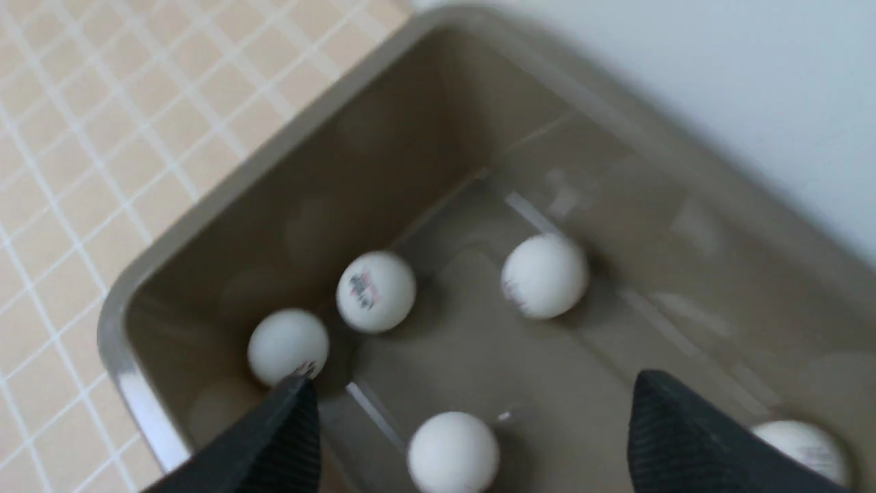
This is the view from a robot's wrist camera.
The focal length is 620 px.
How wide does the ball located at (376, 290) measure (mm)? 45 millimetres
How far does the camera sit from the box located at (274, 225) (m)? 0.312 metres
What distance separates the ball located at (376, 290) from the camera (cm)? 32.3 centimetres
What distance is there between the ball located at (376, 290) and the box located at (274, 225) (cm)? 6.1 centimetres
